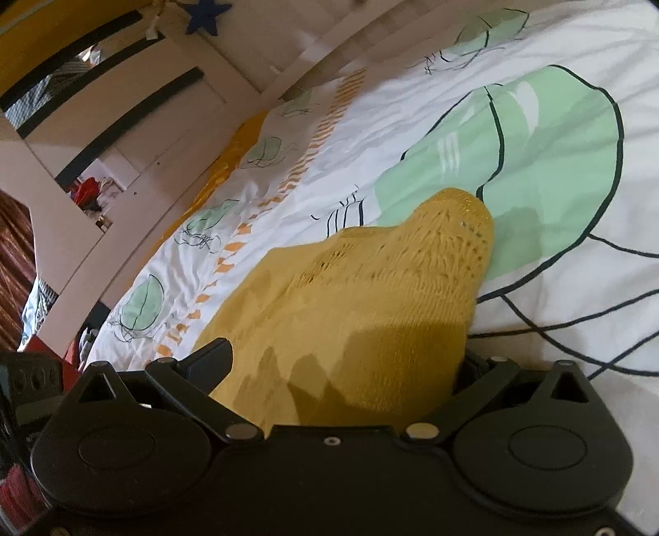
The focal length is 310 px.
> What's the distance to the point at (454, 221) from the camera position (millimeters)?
Around 135 millimeters.
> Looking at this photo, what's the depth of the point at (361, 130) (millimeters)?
Around 493 millimeters.
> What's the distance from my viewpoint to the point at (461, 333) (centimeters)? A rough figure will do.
Around 10 centimeters.
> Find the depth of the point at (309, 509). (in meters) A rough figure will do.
Around 0.04 meters.
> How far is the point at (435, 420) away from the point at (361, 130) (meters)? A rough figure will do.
Around 0.52 meters.
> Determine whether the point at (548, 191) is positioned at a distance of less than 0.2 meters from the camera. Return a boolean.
True
